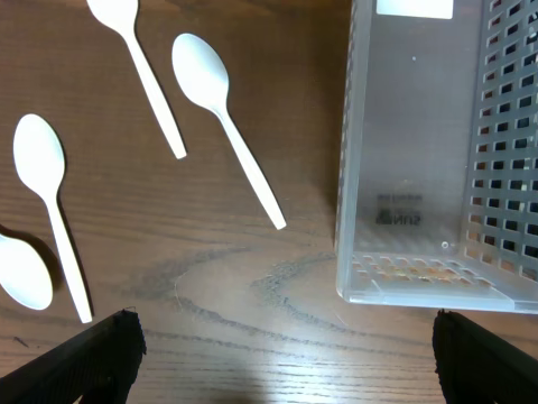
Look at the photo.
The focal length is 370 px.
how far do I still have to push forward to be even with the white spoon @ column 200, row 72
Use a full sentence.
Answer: The fingertips would draw level with the white spoon @ column 200, row 72 after a forward move of 22.4cm.
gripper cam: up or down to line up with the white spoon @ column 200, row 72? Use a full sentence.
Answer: Going by the hand-eye camera, the hand must shift toward the white spoon @ column 200, row 72 up.
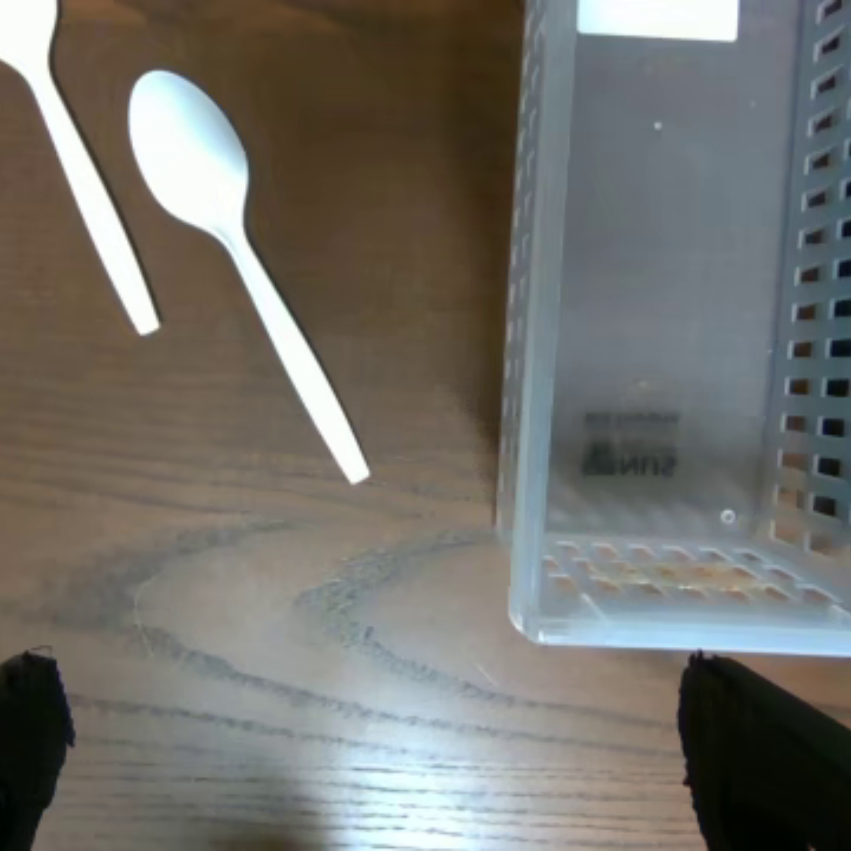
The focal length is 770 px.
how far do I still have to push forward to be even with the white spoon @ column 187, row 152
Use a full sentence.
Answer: The fingertips would draw level with the white spoon @ column 187, row 152 after a forward move of 22.5cm.
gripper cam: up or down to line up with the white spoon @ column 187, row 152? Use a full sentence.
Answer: Going by the hand-eye camera, the hand must shift toward the white spoon @ column 187, row 152 up.
